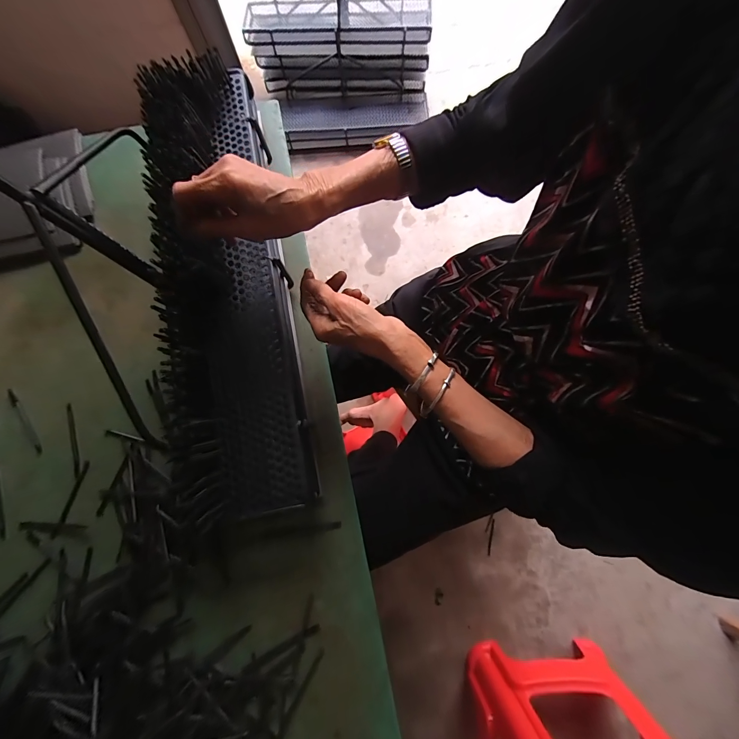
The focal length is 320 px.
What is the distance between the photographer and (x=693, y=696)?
0.838 metres

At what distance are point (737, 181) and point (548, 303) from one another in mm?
126

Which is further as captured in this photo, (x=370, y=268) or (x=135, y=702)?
(x=370, y=268)

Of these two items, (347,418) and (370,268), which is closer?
(347,418)

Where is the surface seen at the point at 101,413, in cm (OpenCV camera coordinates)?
(-38.8, 6.4, 46.1)

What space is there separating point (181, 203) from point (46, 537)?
1.593ft

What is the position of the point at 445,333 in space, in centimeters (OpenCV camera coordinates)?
(10.4, -5.0, 43.6)

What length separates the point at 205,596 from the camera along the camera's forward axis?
0.411 metres

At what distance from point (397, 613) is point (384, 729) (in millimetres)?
649

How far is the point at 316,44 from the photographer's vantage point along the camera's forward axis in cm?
105.3

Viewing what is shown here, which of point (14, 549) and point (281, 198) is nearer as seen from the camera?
point (281, 198)

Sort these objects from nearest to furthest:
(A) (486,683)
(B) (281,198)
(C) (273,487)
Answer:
(B) (281,198)
(C) (273,487)
(A) (486,683)

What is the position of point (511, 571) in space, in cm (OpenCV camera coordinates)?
(42.0, 60.0, 94.3)

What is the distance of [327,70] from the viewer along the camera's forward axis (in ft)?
3.779

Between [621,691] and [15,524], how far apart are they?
123.9 centimetres

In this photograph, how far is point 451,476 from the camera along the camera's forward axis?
49.1 cm

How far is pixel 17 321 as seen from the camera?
19.30 inches

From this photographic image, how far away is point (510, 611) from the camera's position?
933 millimetres

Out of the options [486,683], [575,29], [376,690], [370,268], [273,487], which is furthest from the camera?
[370,268]

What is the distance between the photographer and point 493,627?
924 mm

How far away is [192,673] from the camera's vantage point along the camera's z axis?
1.270ft

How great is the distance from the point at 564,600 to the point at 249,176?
1.257 metres

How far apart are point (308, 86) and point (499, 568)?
5.962 ft
